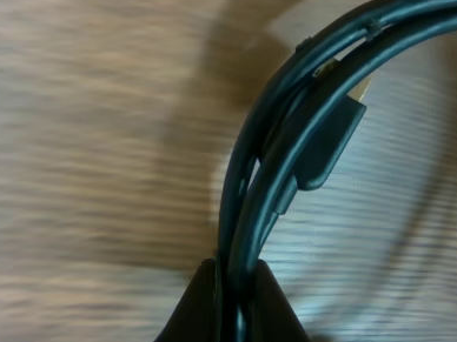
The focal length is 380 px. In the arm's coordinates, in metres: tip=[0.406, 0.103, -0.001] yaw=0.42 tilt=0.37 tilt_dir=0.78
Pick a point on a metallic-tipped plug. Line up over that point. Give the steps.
Metallic-tipped plug: at (335, 133)
Where the gripper would land: (218, 248)
Offset right in the picture ≈ 0.024 m
Offset up in the picture ≈ 0.035 m
Picture right, in the arm's axes = (cos(yaw), sin(yaw)) = (cos(0.42), sin(0.42)) = (0.913, 0.408)
Picture up, in the arm's axes = (-sin(yaw), cos(yaw)) = (-0.408, 0.913)
Move = offset right × picture right + offset up × picture up = 0.024 × (0.913, 0.408) + 0.035 × (-0.408, 0.913) = (0.008, 0.042) m
Target = tip + move = (0.406, 0.103) + (0.008, 0.042) = (0.414, 0.145) m
Distance to move = √(0.008² + 0.042²) = 0.043 m
Lined up to begin with (within 0.02 m)? 0.043 ≥ 0.02, so no
